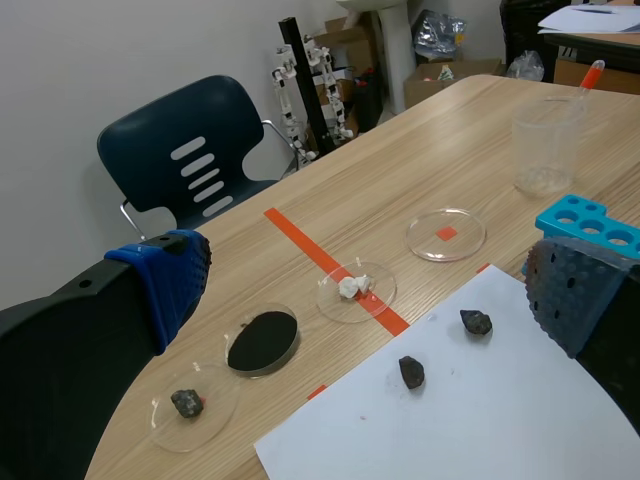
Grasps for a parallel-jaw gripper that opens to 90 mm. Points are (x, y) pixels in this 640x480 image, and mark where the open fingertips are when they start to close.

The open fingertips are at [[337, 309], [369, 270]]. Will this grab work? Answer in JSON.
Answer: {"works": true}

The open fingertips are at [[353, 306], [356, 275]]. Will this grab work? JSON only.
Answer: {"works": true}

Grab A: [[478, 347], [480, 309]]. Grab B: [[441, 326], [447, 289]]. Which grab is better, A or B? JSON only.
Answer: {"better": "A", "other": "misses"}

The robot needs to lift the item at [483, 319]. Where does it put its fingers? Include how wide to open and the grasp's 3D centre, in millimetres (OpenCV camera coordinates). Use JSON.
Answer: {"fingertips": [[473, 307], [478, 349]], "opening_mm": 49, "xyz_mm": [143, 75, 368]}

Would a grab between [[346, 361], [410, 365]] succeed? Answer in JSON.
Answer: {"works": false, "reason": "finger_hits_object"}

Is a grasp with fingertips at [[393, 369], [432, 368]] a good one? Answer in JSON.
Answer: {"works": true}

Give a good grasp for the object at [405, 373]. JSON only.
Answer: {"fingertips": [[390, 378], [436, 373]]}

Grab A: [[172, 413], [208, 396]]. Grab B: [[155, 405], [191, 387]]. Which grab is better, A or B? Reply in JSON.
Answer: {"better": "A", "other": "slips"}

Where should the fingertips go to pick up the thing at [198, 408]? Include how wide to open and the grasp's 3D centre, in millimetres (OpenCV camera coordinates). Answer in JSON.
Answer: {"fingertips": [[174, 425], [209, 389]], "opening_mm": 44, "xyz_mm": [-129, 157, 384]}

